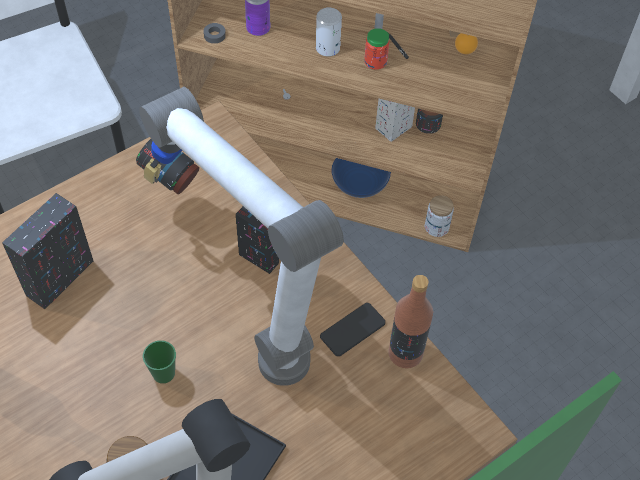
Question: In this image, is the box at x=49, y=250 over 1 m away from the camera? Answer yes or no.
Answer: yes

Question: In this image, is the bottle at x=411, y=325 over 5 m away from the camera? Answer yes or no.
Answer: no

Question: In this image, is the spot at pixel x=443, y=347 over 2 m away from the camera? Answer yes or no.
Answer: yes

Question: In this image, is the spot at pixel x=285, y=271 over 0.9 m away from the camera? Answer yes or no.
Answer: yes

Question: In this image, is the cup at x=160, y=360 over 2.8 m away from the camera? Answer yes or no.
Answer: no

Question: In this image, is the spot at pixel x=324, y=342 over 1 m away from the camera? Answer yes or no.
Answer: yes

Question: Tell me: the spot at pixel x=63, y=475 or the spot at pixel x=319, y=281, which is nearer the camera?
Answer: spot at pixel x=63, y=475

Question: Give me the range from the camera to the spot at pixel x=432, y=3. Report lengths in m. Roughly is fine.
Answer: 2.4

